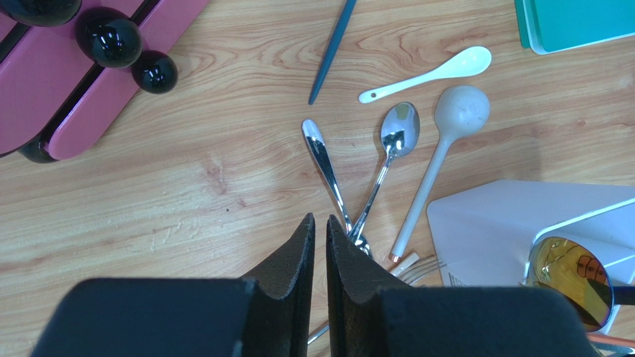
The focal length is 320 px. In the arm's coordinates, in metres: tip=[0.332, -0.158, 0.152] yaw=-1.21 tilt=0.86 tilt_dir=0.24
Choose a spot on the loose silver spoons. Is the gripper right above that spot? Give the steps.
Loose silver spoons: pixel (399, 126)
Spot straight below the gripper: (298, 198)
Error right in the picture ≈ 0.089 m
Error up in the picture ≈ 0.067 m
Picture right, in the arm's axes = (cos(yaw), sin(yaw)) = (cos(-1.21), sin(-1.21)) = (0.353, -0.936)
Picture up, in the arm's axes = (-sin(yaw), cos(yaw)) = (0.936, 0.353)
Move = error right * picture right + error up * picture up = 0.089 * (0.353, -0.936) + 0.067 * (0.936, 0.353) = (0.094, -0.060) m
Target = tip + move = (0.332, -0.158) + (0.094, -0.060) = (0.426, -0.218) m
Distance to move = sqrt(0.094^2 + (-0.060)^2) = 0.112 m
Lined up (within 0.02 m)? 0.112 >= 0.02, so no
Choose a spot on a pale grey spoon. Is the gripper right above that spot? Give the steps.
Pale grey spoon: pixel (454, 119)
Spot straight below the gripper: (298, 198)
Error right in the picture ≈ 0.133 m
Error up in the picture ≈ 0.072 m
Picture right, in the arm's axes = (cos(yaw), sin(yaw)) = (cos(-1.21), sin(-1.21)) = (0.353, -0.936)
Picture up, in the arm's axes = (-sin(yaw), cos(yaw)) = (0.936, 0.353)
Move = error right * picture right + error up * picture up = 0.133 * (0.353, -0.936) + 0.072 * (0.936, 0.353) = (0.114, -0.099) m
Target = tip + move = (0.332, -0.158) + (0.114, -0.099) = (0.446, -0.257) m
Distance to move = sqrt(0.114^2 + (-0.099)^2) = 0.151 m
Lined up (within 0.02 m)? 0.151 >= 0.02, so no
